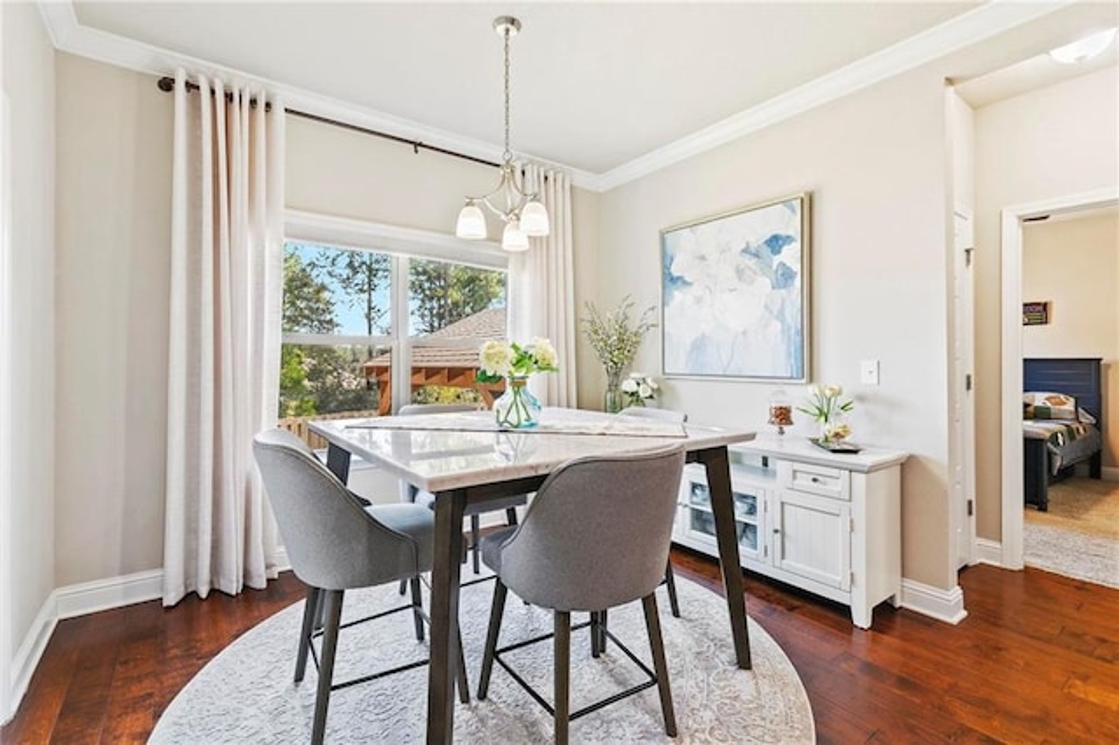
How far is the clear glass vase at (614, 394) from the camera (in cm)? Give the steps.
Opposite edges: (614, 369), (613, 413)
Real size ~ 33.0 cm
Size in pixels = sqrt((614 - 613)**2 + (413 - 369)**2) = 44 px
Focal length ~ 550 px
Depth = focal length * real size / size in pixels = 550 * 33.0 / 44 = 412.5 cm
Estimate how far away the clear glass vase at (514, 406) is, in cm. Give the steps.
Opposite edges: (517, 376), (517, 429)
Real size ~ 21.9 cm
Size in pixels = 429 - 376 = 53 px
Depth = focal length * real size / size in pixels = 550 * 21.9 / 53 = 227.3 cm
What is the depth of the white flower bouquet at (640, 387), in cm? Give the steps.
Opposite edges: (620, 388), (660, 388)
Real size ~ 28.5 cm
Size in pixels = 660 - 620 = 40 px
Depth = focal length * real size / size in pixels = 550 * 28.5 / 40 = 391.9 cm
